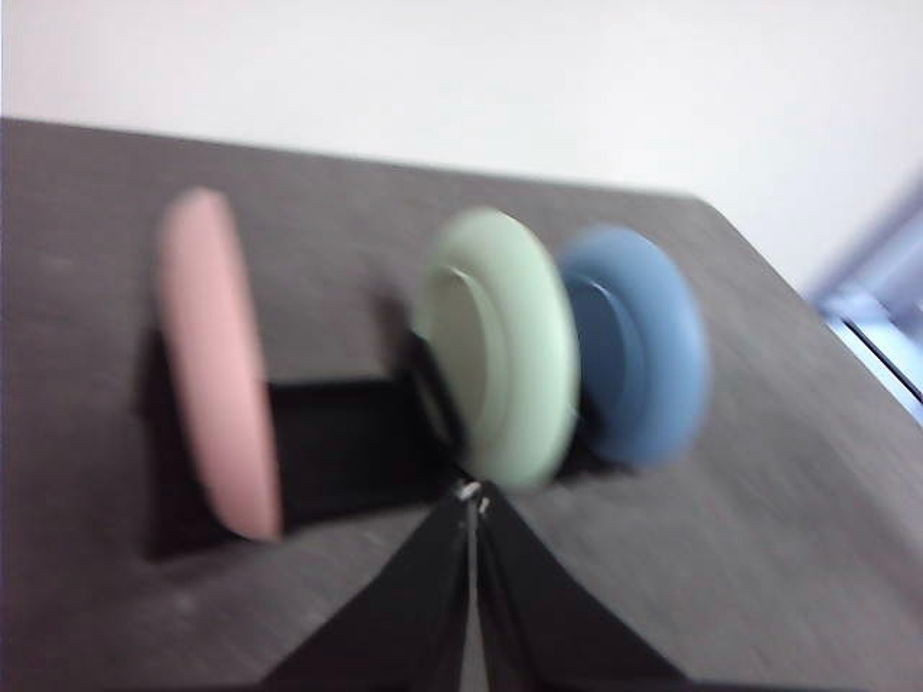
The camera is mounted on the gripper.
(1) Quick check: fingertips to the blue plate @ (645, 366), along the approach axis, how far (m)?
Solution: Estimated 0.313 metres.
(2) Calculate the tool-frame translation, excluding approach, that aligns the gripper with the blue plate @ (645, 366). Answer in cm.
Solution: The gripper should go 11.8 centimetres to the right and 10.0 centimetres down.
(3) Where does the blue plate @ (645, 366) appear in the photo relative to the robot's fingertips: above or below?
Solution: The blue plate @ (645, 366) appears above the robot's fingertips in the photo.
